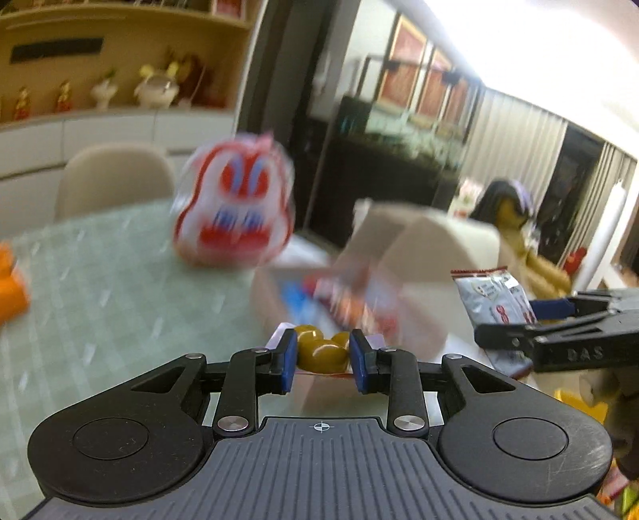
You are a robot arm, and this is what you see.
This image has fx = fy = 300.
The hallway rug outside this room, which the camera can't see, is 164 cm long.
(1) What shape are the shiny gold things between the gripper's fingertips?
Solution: They are round, like little balls.
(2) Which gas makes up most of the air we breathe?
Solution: Nitrogen makes up most of the air we breathe.
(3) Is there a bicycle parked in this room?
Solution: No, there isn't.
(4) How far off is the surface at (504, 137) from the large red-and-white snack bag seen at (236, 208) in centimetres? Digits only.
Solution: 444
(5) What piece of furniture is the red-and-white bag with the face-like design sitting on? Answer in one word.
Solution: Table
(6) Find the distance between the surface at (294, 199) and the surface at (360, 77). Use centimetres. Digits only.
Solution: 122
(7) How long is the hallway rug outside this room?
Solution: The hallway rug is 164 cm long.
